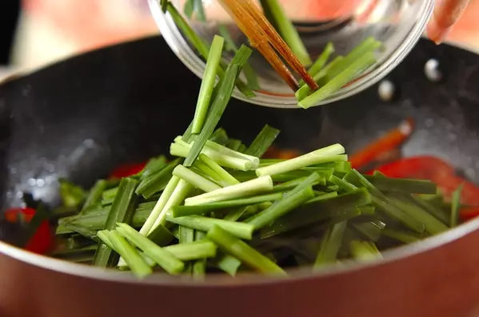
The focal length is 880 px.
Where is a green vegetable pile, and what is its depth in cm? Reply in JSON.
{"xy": [245, 202], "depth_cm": 34.9}
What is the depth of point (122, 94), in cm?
48.1
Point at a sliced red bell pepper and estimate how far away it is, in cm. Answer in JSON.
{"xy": [382, 145], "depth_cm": 47.1}
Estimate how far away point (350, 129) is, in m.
0.477
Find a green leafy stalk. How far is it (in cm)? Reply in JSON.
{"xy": [208, 83], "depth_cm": 38.3}
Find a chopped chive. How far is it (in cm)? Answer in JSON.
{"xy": [217, 106], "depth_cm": 37.8}
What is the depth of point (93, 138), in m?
0.478
